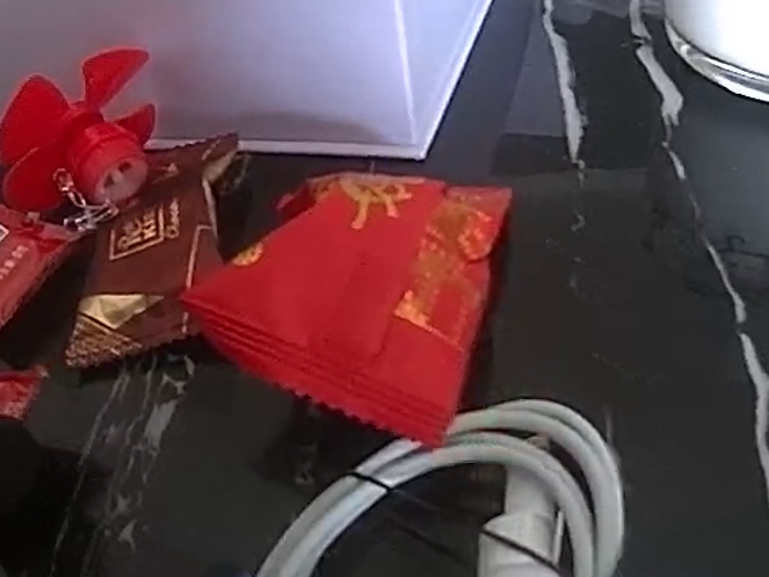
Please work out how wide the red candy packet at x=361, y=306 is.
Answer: roughly 4.7 cm
